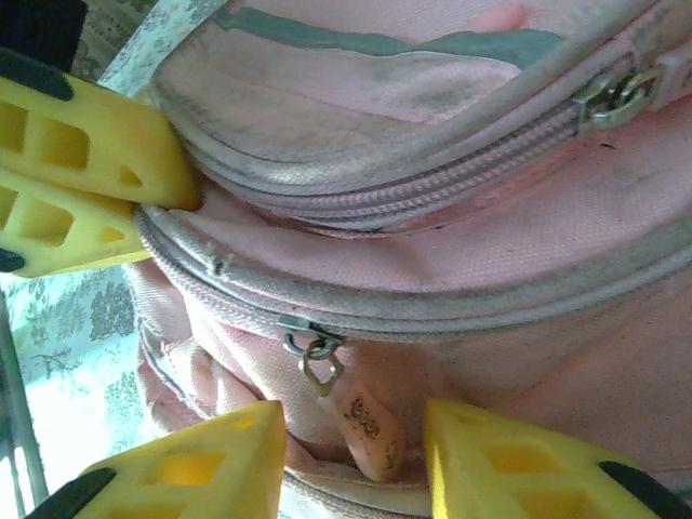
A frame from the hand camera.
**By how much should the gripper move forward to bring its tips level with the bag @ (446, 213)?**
1.0 cm

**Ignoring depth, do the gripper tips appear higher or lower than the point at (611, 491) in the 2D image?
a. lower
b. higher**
b

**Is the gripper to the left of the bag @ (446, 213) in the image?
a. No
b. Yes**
b

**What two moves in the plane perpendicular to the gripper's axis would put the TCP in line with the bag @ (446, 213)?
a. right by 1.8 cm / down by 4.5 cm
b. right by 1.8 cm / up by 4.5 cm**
b

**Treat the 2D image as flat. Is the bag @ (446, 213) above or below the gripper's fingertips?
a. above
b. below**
a

